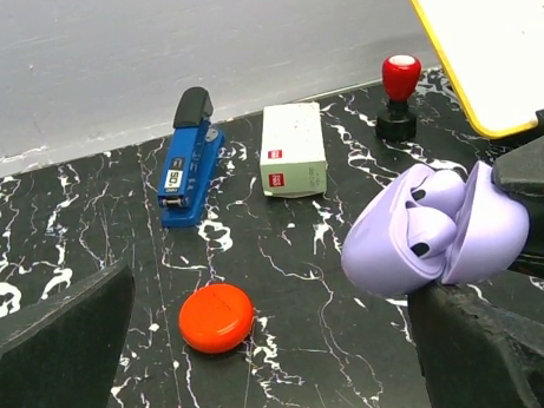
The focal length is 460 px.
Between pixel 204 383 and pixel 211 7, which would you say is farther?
pixel 211 7

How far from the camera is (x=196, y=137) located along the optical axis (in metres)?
0.43

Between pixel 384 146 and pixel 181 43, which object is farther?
pixel 181 43

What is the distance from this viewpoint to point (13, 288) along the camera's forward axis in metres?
0.36

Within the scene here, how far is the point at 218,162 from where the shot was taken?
1.540ft

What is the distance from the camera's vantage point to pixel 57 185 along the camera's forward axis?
466 millimetres

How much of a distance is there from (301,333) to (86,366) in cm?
20.5

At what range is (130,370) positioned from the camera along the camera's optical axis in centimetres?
29.3

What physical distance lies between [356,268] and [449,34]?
381 mm

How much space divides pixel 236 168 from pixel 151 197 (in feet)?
0.28

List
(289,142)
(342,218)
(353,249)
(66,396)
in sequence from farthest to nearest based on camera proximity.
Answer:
(289,142) > (342,218) > (353,249) > (66,396)

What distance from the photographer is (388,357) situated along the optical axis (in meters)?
0.28

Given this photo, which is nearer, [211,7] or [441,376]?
[441,376]

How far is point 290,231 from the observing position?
14.92 inches

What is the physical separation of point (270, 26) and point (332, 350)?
1.242 feet

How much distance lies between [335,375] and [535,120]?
11.75 inches

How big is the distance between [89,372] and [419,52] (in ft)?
1.97

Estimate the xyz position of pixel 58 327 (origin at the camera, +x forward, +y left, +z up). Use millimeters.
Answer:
(99, 46, -27)

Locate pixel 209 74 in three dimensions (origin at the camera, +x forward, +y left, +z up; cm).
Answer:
(53.4, 7.1, 14.7)

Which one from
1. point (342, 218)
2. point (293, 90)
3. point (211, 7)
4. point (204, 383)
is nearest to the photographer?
point (204, 383)

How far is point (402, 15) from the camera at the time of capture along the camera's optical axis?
0.57 metres

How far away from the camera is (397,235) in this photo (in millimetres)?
122

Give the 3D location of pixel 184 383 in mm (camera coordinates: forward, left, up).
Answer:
(282, 54, -112)
